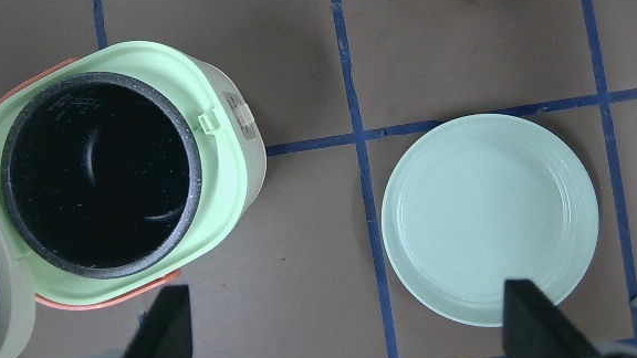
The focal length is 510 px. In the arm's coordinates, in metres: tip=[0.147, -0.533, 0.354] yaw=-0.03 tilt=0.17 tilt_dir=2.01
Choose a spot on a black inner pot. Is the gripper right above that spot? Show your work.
Black inner pot: pixel (100, 172)
Where the gripper would land: (347, 185)
Gap right in the picture ≈ -0.219 m
Gap up in the picture ≈ 0.021 m
Picture right, in the arm's axes = (cos(yaw), sin(yaw)) = (cos(-0.03), sin(-0.03)) = (1.000, -0.030)
Picture up, in the arm's axes = (-sin(yaw), cos(yaw)) = (0.030, 1.000)
Move = gap right × picture right + gap up × picture up = -0.219 × (1.000, -0.030) + 0.021 × (0.030, 1.000) = (-0.218, 0.028) m
Goal = tip + move = (0.147, -0.533) + (-0.218, 0.028) = (-0.071, -0.505) m
Length of the move = √((-0.218)² + 0.028²) = 0.220 m
Lined up (within 0.02 m)? 0.220 ≥ 0.02, so no
